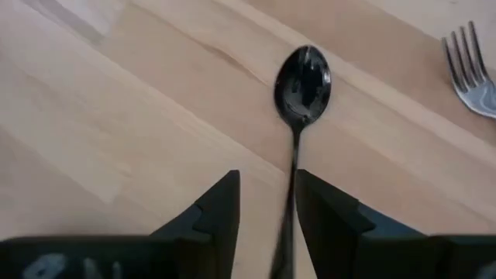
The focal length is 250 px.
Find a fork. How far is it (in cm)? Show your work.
Pixel: (470, 71)
Edges: (454, 31), (485, 116)
Span in pixels = √((485 − 454)² + (116 − 31)²) = 90 px
Real span ≈ 5.8 cm
Distance = focal length × real span ÷ span in pixels = 250 × 5.8 ÷ 90 = 16.1 cm
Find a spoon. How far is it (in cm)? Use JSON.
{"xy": [298, 123], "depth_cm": 16.6}
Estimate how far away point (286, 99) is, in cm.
16.5
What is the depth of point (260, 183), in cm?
17.1
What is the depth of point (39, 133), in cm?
19.1
